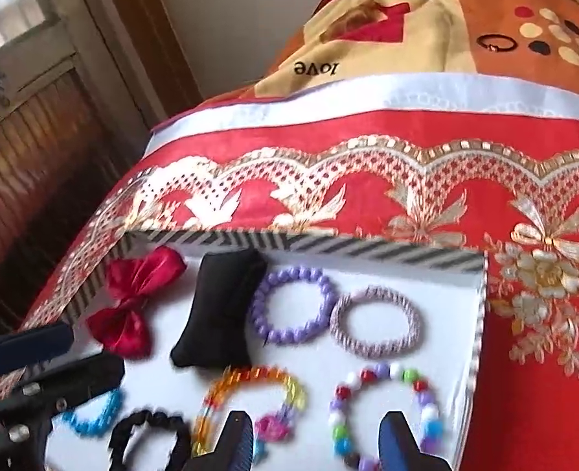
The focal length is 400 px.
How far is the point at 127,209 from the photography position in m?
0.481

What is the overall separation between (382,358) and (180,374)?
0.145 m

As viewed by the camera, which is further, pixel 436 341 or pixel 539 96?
pixel 539 96

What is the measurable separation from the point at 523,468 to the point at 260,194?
32.3 cm

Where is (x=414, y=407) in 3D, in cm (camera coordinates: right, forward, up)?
(7.2, 20.5, -9.6)

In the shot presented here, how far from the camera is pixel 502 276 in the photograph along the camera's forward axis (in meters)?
0.261

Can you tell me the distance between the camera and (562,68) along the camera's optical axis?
34.1 centimetres

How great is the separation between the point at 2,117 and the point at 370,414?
2.052 feet

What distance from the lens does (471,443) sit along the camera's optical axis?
18.1 cm

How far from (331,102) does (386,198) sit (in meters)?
0.142

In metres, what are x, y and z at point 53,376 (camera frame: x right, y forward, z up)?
(-0.094, 0.130, -0.050)

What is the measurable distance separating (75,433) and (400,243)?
0.931ft

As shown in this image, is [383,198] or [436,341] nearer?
[436,341]

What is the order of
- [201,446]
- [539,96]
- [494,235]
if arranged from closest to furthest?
[201,446] < [494,235] < [539,96]

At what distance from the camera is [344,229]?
0.347 meters

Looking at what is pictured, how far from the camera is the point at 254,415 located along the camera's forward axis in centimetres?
23.0

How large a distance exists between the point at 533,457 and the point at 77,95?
77.4cm

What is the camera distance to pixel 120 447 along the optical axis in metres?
0.225

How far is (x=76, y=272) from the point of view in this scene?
436 mm

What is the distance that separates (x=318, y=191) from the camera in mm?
371

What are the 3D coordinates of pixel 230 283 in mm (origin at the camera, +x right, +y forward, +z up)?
(-44, 290, -35)

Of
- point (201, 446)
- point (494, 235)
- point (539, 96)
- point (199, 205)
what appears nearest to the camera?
point (201, 446)

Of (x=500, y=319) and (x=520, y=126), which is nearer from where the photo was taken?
(x=500, y=319)
